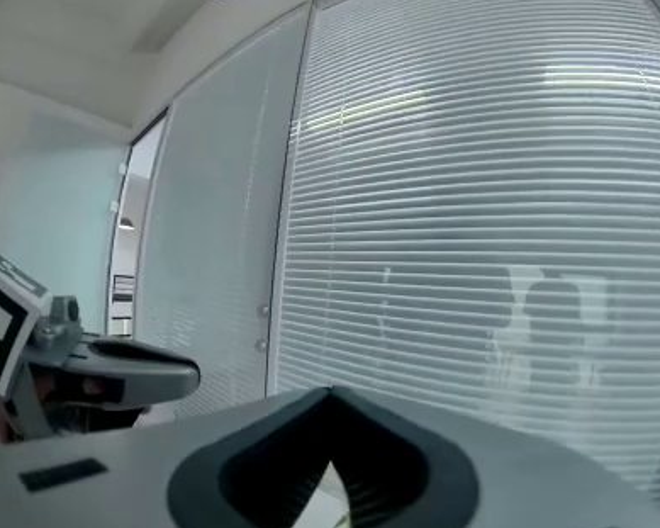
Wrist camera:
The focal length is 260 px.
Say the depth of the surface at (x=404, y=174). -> Maybe 21.0 inches.
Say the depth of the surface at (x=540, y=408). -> Maybe 13.5 inches.
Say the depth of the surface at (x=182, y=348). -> Maybe 37.7 inches.
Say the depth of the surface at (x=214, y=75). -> Maybe 43.7 inches.
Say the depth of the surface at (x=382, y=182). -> Maybe 22.1 inches.
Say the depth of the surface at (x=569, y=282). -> Maybe 13.5 inches.
